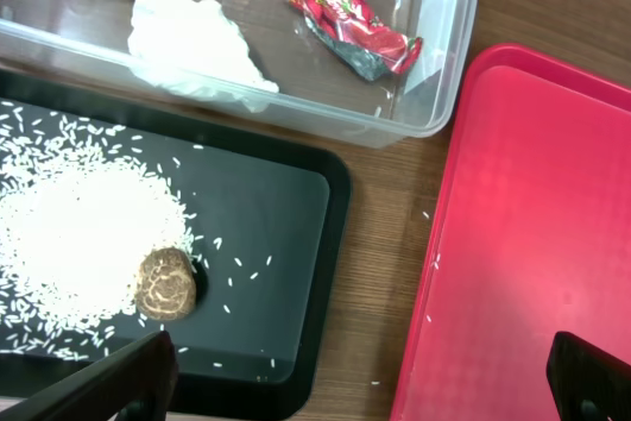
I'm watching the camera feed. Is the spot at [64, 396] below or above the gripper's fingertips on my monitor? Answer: Below.
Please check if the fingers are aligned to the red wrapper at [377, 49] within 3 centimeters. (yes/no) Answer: No.
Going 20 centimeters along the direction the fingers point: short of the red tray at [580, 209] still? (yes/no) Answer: Yes.
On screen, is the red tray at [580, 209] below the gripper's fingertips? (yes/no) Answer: No.
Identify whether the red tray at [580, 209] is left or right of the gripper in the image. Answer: right
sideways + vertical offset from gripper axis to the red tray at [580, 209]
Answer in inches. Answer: right by 8, down by 3
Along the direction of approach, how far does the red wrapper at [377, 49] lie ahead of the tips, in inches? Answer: 9
